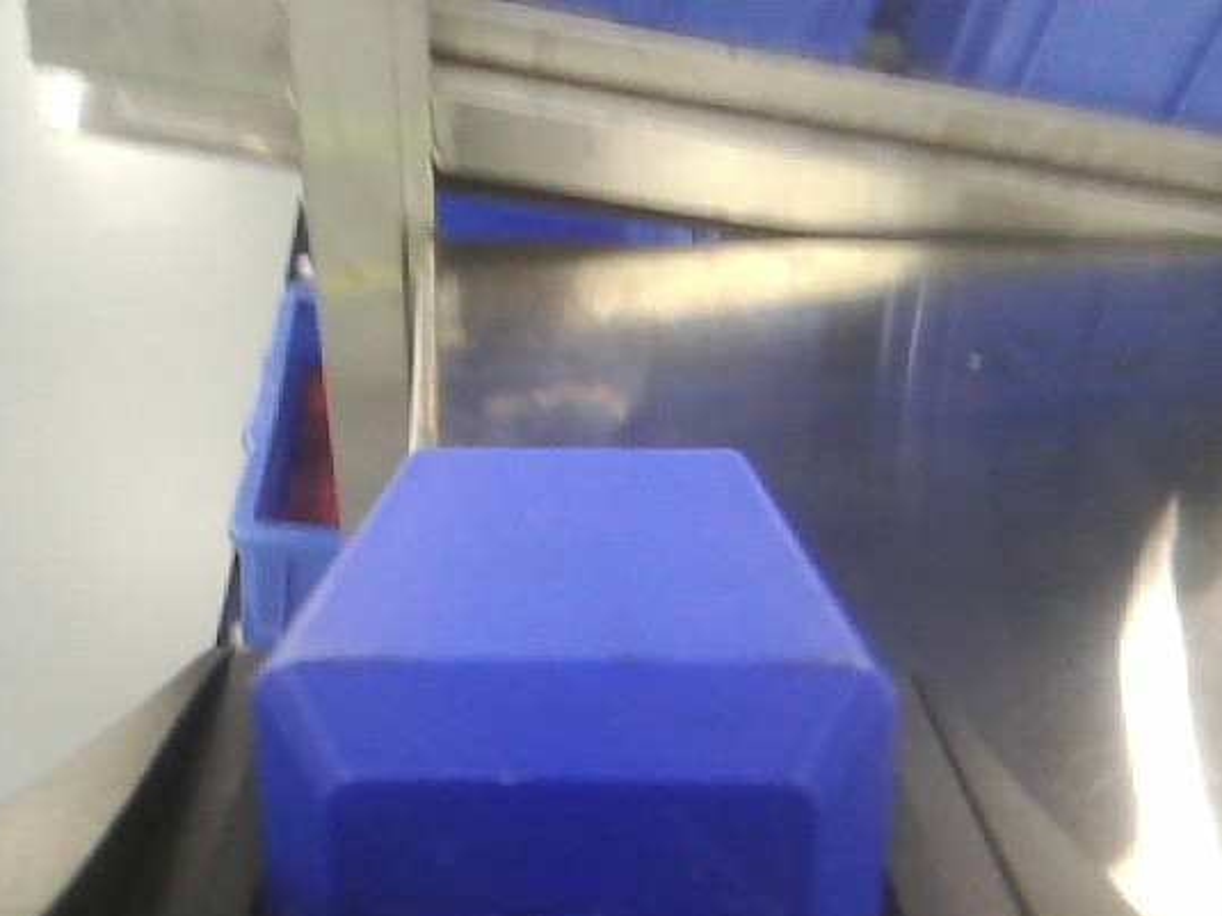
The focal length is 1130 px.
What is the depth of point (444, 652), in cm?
7.8
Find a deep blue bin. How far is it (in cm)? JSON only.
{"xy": [1200, 62], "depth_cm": 63.2}
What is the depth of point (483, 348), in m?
0.497
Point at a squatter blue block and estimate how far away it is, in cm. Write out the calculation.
Position in the image: (576, 713)
Edges: (261, 773), (889, 773)
Size in the image = 889 - 261 = 628 px
Actual size ≈ 4.2 cm
Depth = focal length · actual size / size in the image = 1130 · 4.2 / 628 = 7.6 cm
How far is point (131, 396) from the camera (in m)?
1.614
